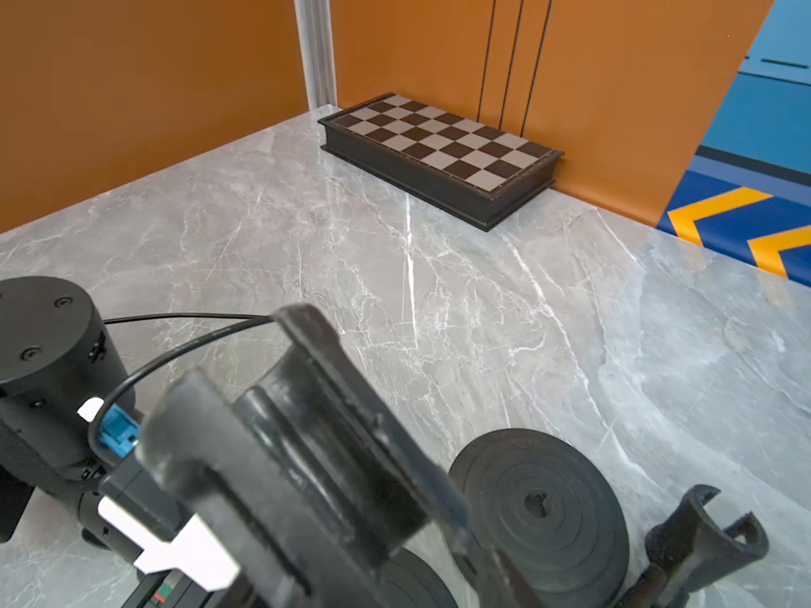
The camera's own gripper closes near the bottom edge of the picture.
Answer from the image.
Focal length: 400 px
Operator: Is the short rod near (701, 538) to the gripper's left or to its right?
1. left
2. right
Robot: 2
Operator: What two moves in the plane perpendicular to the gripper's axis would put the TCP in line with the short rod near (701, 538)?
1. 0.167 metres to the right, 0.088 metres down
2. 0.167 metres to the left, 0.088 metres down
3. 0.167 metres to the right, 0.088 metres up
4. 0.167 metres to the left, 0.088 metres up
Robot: 1
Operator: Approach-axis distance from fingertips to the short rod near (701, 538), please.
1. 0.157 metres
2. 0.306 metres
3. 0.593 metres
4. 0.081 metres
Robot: 4
